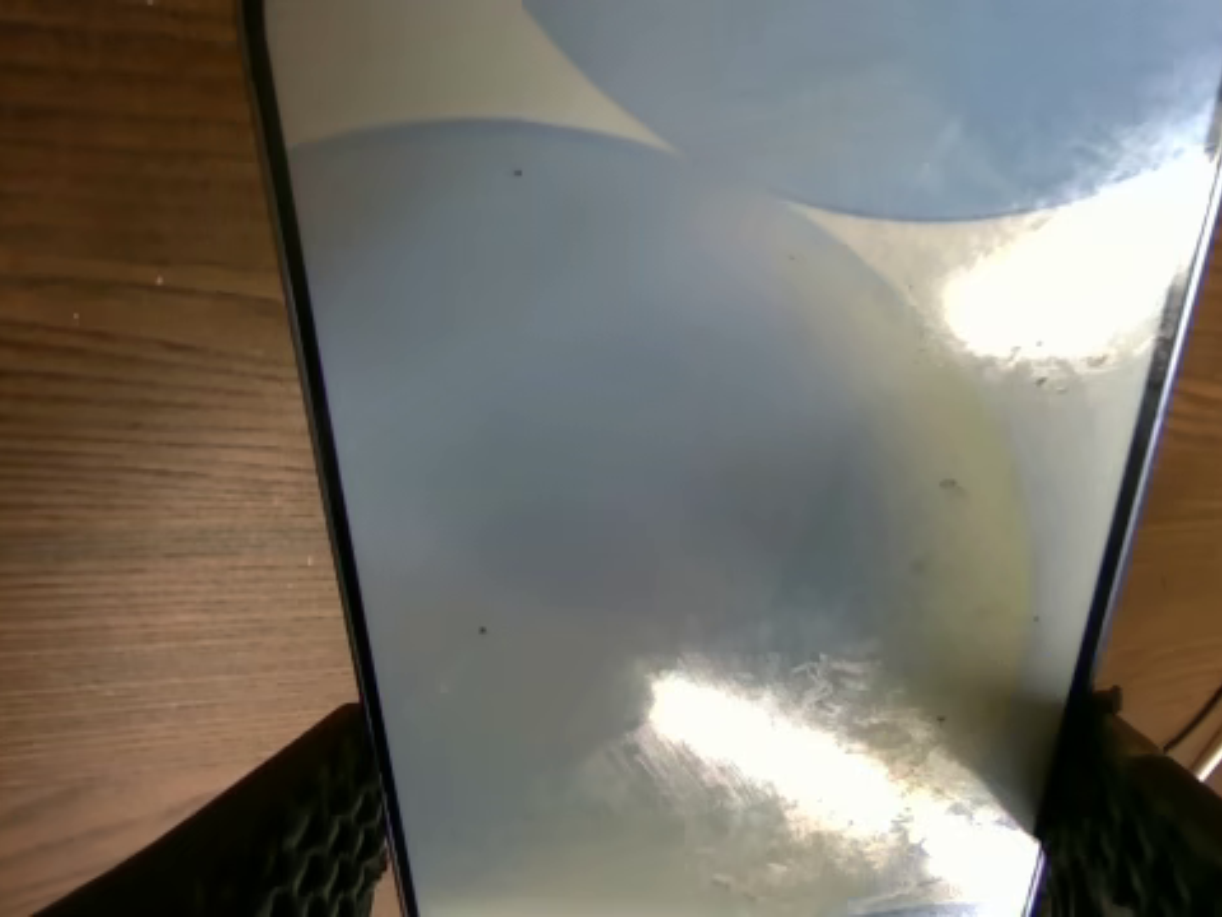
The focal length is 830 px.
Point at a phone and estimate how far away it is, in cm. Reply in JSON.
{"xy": [744, 258], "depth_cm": 6.9}
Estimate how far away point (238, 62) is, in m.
0.178
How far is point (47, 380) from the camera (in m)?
0.193
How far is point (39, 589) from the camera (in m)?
0.215
